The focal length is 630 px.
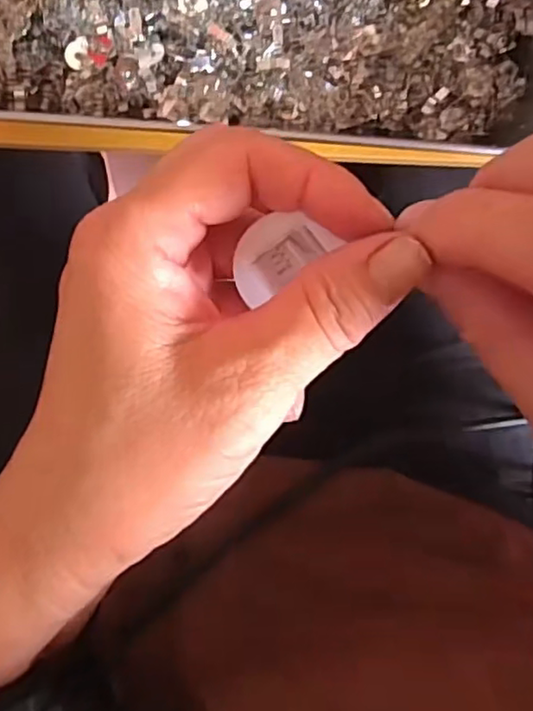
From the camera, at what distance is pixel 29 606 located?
0.503 ft

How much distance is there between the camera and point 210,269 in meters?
0.184

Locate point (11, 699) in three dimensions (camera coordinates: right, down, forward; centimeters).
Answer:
(-6.5, 8.4, 17.2)

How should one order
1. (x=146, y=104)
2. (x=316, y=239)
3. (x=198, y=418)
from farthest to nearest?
(x=146, y=104) → (x=316, y=239) → (x=198, y=418)

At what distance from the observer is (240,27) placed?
0.245m

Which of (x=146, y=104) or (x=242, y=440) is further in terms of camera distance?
(x=146, y=104)

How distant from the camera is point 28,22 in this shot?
0.231 m

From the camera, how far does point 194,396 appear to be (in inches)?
5.43

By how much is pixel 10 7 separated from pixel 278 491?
239 millimetres

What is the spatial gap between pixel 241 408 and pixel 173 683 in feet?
0.355

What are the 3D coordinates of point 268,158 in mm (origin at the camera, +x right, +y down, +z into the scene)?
(0, -48, 146)

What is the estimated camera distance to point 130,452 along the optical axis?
0.139 meters

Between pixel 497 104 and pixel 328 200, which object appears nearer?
pixel 328 200

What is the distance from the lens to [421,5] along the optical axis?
246 mm

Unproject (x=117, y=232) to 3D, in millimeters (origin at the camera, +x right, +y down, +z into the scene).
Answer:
(-35, -29, 140)

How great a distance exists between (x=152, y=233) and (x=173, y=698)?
13.6 cm

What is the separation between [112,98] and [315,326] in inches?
6.05

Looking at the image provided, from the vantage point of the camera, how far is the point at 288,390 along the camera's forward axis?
14.4cm

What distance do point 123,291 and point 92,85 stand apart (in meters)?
0.142

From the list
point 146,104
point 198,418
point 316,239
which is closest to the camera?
point 198,418

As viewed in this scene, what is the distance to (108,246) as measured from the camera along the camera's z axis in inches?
5.48

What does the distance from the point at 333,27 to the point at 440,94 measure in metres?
0.053

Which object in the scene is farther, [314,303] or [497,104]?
[497,104]
